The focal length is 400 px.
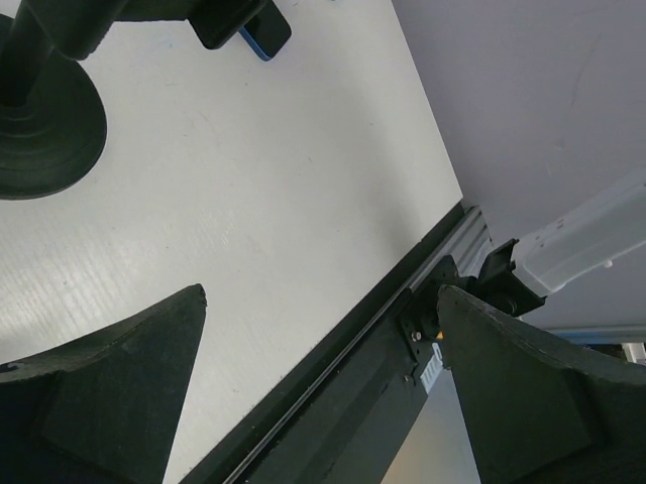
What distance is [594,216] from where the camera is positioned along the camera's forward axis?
0.375 meters

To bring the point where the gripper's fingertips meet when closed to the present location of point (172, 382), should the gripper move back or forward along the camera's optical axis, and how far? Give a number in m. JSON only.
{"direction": "back", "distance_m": 0.032}

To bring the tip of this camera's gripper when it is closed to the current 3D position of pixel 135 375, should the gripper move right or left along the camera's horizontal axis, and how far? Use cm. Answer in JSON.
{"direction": "left", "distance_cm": 4.4}

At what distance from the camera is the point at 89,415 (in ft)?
0.254

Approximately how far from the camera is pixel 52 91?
24.3 centimetres

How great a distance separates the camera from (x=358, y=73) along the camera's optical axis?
0.549m

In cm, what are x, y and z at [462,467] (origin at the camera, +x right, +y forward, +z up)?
(19.4, 55.2, -30.8)

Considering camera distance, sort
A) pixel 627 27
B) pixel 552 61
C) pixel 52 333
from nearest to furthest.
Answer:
pixel 52 333
pixel 627 27
pixel 552 61

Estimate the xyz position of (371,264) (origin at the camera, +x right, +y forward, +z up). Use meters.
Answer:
(0.058, 0.490, -0.020)

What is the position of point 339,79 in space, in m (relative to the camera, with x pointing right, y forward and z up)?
(0.019, 0.511, 0.220)

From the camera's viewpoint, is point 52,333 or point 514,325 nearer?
point 514,325

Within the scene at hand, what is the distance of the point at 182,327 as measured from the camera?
126mm

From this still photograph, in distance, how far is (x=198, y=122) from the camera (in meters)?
0.338

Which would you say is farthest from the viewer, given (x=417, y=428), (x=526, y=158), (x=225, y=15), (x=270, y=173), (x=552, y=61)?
(x=526, y=158)

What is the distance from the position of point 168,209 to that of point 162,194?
1.2 cm

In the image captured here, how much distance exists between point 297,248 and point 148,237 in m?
0.150

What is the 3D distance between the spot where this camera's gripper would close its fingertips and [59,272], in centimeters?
18.7

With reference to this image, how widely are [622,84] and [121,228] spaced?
0.717m

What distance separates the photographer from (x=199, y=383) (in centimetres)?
29.7

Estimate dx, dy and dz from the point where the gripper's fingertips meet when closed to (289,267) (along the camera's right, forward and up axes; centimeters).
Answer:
(-3.3, 23.6, -0.2)

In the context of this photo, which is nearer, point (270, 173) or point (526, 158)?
point (270, 173)

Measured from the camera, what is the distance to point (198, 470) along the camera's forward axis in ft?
0.934

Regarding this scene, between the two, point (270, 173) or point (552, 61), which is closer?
point (270, 173)

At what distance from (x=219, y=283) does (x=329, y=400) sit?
164 mm

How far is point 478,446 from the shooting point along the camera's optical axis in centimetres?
11.1

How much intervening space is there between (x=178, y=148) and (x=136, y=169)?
4.2 centimetres

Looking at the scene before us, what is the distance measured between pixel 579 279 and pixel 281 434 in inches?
26.65
